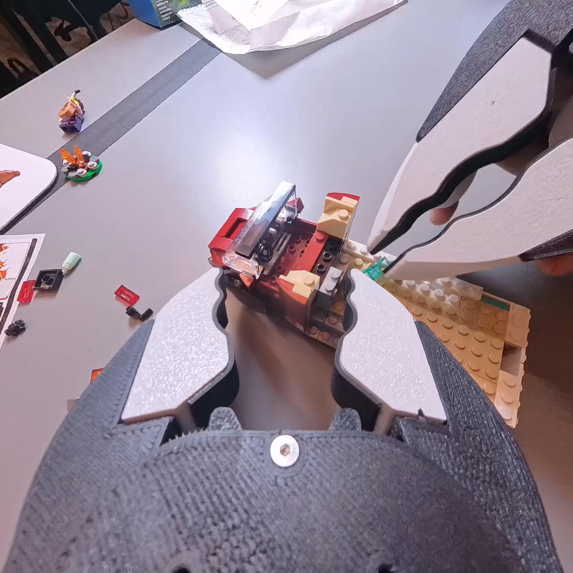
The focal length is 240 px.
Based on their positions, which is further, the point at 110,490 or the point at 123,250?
the point at 123,250

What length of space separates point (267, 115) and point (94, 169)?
0.575 feet

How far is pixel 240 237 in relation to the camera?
0.409 feet

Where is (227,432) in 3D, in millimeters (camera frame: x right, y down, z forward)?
(-13, 32, 53)

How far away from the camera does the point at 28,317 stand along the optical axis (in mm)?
169

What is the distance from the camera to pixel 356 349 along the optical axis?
0.257 feet

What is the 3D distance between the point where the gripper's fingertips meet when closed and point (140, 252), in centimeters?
12.3

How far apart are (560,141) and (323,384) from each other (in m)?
0.140

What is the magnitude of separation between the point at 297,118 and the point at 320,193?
105 millimetres

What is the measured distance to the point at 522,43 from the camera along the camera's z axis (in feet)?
0.276

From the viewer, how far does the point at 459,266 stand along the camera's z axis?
105 millimetres

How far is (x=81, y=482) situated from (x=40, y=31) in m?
1.551

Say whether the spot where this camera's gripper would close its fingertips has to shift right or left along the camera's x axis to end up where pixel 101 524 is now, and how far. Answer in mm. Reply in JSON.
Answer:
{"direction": "left", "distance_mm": 31}

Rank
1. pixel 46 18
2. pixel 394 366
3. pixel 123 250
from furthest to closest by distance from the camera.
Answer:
pixel 46 18, pixel 123 250, pixel 394 366

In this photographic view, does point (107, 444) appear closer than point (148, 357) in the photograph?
Yes

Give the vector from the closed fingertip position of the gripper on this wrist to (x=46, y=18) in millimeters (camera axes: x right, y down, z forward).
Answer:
(-1285, -1428, 1142)

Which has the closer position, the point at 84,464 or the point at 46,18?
the point at 84,464

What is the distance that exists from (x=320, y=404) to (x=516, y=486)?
0.315 ft

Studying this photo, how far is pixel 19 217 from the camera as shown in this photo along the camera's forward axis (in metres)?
0.209

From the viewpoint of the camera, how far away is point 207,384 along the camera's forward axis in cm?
6.7

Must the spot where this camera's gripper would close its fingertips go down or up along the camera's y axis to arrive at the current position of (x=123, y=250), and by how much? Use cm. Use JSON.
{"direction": "up", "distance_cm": 1.9}

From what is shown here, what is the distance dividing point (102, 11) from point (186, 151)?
6.525ft

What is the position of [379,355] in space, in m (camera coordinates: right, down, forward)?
(0.030, 0.022, 0.076)

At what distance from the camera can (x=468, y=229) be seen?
0.100 meters

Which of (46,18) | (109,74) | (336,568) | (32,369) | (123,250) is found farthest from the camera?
(46,18)

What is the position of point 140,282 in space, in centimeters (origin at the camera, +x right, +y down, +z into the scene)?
(-10.7, -0.3, 17.6)

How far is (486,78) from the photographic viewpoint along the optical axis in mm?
92
